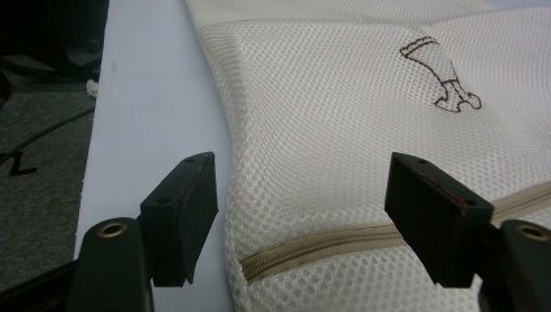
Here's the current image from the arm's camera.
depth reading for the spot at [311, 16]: 11 in
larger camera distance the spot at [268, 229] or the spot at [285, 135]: the spot at [285, 135]
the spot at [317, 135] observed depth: 7 in
